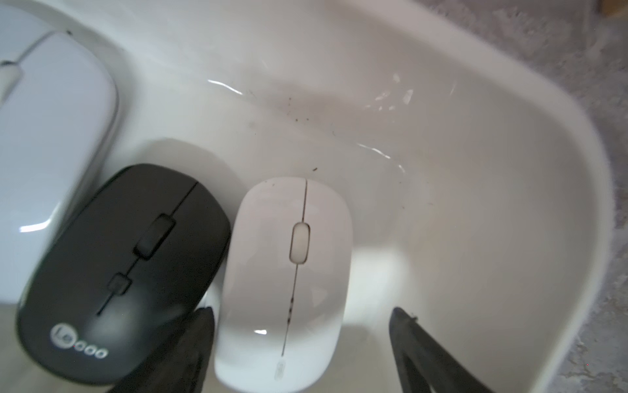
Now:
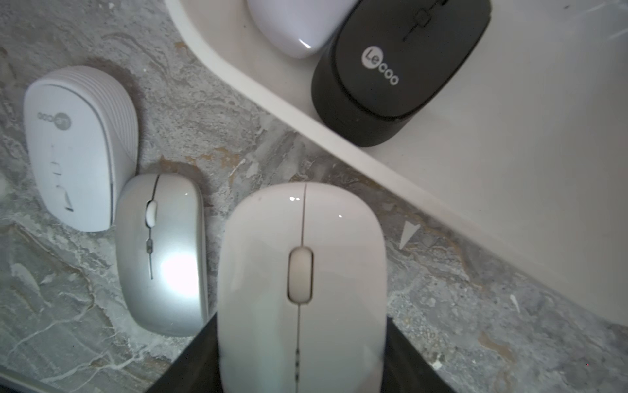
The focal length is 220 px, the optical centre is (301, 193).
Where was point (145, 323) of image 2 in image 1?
out of view
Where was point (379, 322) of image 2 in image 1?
moved
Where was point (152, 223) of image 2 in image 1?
out of view
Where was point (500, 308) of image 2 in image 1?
out of view
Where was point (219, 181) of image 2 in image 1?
out of view
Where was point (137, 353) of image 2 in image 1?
out of view
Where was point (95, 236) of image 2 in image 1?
out of view
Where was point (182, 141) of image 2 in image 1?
out of view
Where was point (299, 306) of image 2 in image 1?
moved
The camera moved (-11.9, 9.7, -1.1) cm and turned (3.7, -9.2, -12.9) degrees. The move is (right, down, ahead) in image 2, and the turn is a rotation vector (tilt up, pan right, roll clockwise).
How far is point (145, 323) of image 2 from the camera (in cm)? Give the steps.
In image 1: out of view, so can't triangulate
Estimated depth ≈ 15.5 cm
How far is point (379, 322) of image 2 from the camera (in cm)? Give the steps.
In image 1: it moved, so can't triangulate
Estimated depth ≈ 7.1 cm
